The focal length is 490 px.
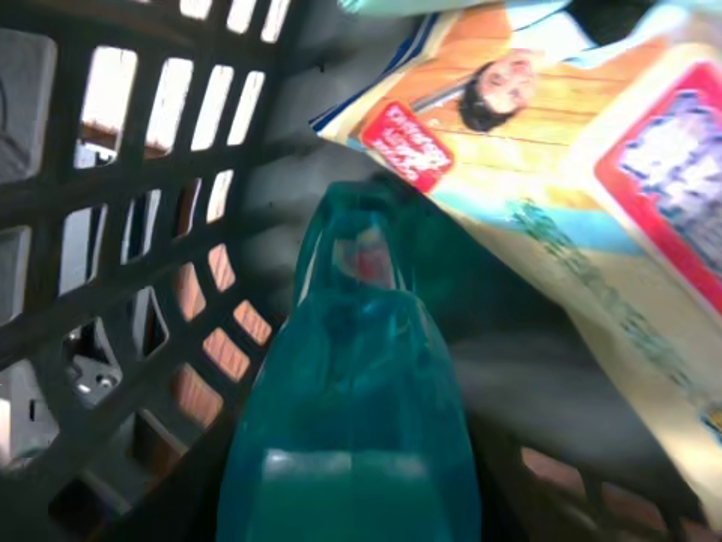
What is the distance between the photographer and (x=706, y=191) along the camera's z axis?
5.57 inches

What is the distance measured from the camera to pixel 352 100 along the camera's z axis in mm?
159

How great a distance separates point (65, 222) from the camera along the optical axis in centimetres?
10.1

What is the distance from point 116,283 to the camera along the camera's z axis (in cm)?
12.7

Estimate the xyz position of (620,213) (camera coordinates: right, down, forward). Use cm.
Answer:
(7.4, -1.7, 14.3)

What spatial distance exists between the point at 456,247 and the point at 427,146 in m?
0.056

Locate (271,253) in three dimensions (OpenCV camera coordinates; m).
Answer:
(-0.037, -0.007, 0.203)

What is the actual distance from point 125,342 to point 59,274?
0.109 feet

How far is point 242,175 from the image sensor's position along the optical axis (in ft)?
0.591

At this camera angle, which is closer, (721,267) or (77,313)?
(77,313)

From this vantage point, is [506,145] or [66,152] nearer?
[66,152]

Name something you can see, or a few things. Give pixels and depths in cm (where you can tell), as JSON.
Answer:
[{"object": "teal bottle", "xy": [345, 407]}, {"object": "printed snack packet", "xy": [608, 211], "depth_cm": 14.3}]

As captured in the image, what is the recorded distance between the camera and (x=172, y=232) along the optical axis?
149 millimetres

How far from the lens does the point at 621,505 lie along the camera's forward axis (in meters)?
0.195

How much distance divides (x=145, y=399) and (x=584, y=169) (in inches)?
5.52

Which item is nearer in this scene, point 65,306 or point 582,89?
point 65,306

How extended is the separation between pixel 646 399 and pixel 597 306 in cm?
4.1

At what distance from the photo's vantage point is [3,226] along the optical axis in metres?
0.086
